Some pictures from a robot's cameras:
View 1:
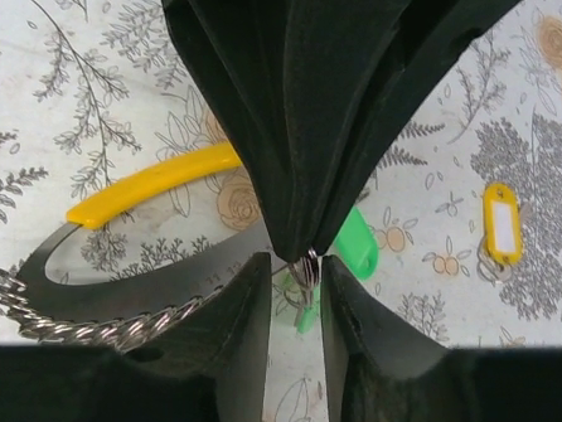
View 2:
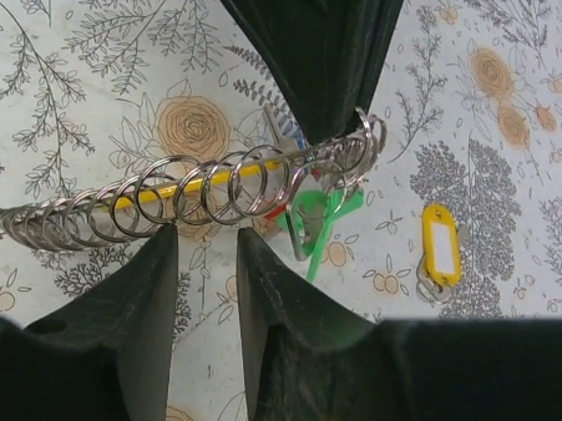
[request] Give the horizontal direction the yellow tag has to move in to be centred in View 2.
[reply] Left
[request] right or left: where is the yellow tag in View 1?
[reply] Right
